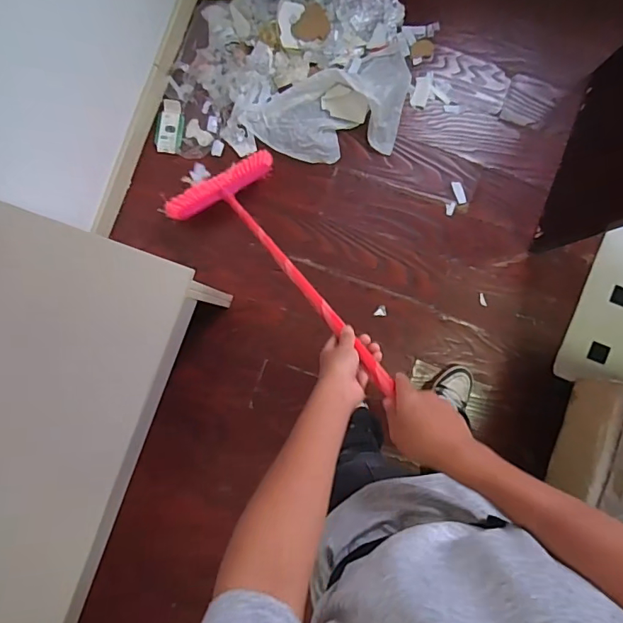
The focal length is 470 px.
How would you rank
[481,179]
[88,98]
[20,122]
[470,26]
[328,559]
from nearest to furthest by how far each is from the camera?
[328,559] < [20,122] < [88,98] < [481,179] < [470,26]

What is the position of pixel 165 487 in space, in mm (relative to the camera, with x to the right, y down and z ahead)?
(-422, 508, 1350)

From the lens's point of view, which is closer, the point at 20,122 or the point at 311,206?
the point at 20,122

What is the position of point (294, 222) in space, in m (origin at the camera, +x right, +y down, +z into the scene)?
(-0.049, -0.253, 1.332)

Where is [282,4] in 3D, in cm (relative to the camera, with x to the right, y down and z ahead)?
(-8.1, -86.8, 132.4)

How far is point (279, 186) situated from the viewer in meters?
1.34

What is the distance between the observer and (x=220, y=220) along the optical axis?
51.17 inches

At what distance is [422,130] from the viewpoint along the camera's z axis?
1.38 metres

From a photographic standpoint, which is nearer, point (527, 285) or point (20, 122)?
point (20, 122)

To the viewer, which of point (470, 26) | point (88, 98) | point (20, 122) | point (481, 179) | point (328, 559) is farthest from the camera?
point (470, 26)

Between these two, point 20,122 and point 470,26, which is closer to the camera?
point 20,122

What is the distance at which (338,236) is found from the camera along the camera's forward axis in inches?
53.03

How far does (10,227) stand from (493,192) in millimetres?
1181

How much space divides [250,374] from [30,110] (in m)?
0.84

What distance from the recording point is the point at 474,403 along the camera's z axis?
52.04 inches

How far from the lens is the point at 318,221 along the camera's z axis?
1.35m

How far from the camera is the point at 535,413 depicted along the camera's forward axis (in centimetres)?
130.8

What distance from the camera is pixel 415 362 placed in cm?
133.2

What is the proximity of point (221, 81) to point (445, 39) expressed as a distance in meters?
0.68

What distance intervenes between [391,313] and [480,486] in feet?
3.10

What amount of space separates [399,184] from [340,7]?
538mm

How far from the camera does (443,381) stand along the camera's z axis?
4.228 ft

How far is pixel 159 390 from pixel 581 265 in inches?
46.62
